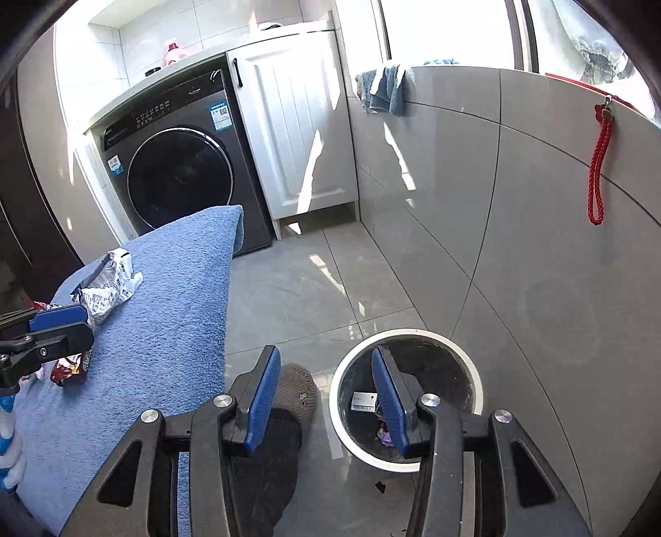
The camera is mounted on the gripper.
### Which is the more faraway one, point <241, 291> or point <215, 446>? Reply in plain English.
The farther one is point <241, 291>.

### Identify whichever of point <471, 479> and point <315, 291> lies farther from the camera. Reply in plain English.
Point <315, 291>, it's more distant.

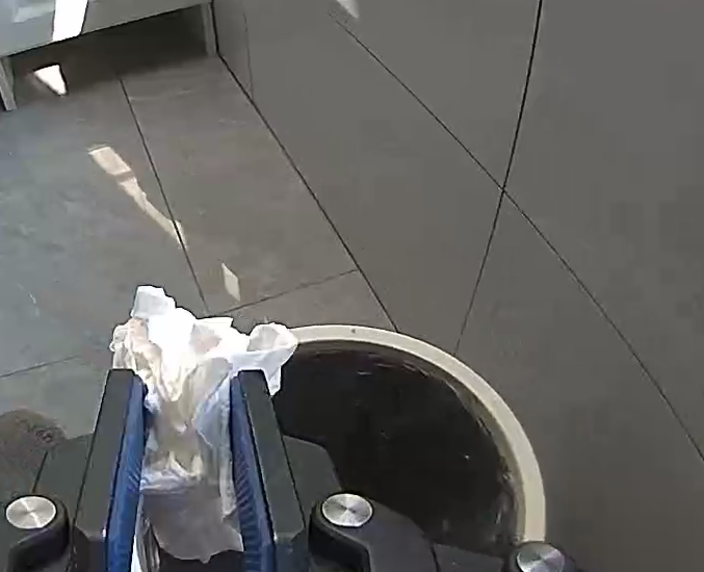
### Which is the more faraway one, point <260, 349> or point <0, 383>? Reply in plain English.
The farther one is point <0, 383>.

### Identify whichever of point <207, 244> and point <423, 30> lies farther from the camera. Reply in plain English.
Point <207, 244>, it's more distant.

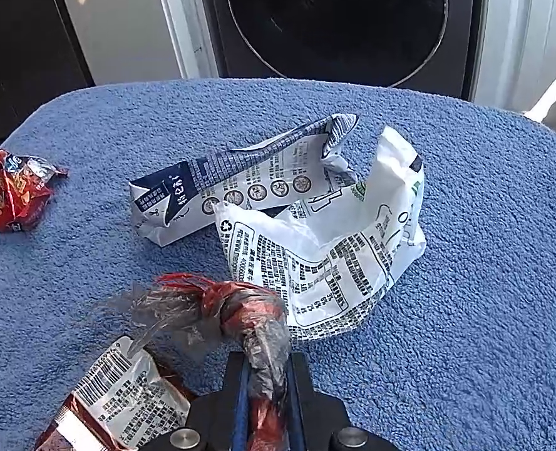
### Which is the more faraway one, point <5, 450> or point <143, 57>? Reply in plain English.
The farther one is point <143, 57>.

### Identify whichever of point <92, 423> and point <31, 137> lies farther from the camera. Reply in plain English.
Point <31, 137>, it's more distant.

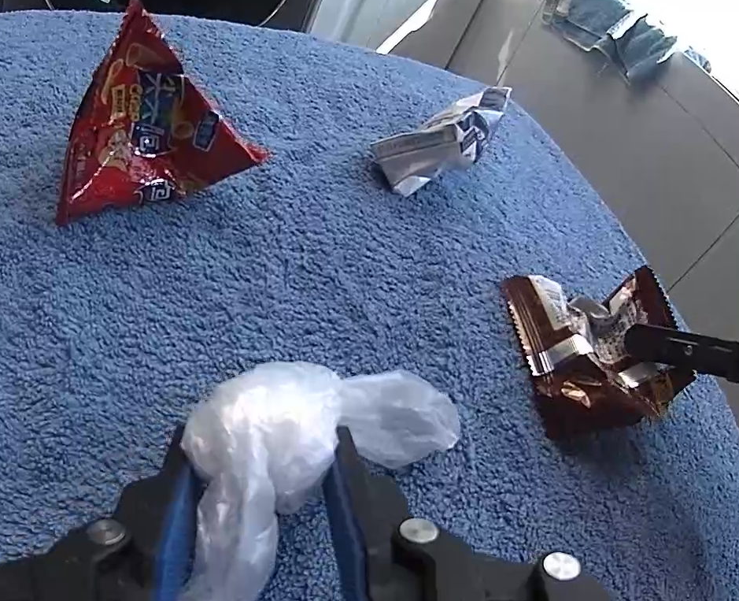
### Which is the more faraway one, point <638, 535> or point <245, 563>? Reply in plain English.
The farther one is point <638, 535>.

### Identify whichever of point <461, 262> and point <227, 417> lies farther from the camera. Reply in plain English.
Point <461, 262>, it's more distant.

